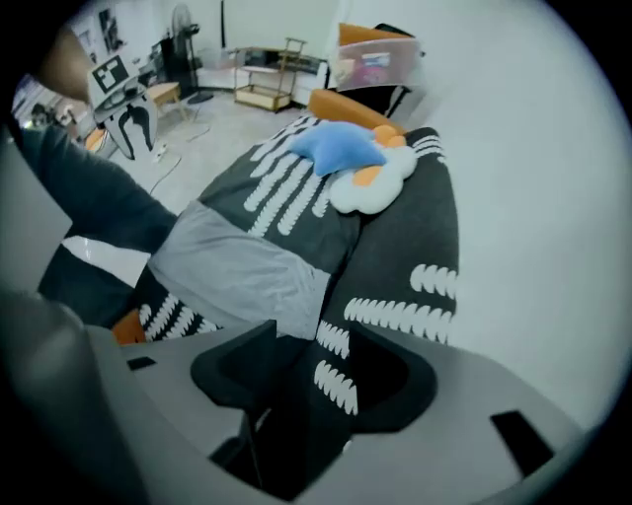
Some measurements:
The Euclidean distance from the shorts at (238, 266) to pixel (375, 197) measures 432 mm.
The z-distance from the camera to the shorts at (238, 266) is 373 mm.
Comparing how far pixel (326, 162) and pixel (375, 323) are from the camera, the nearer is pixel (375, 323).
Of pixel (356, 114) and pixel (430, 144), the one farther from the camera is pixel (356, 114).
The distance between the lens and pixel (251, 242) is 403 mm.
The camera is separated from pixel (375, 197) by 402 mm.
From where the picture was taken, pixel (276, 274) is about 388 mm away.
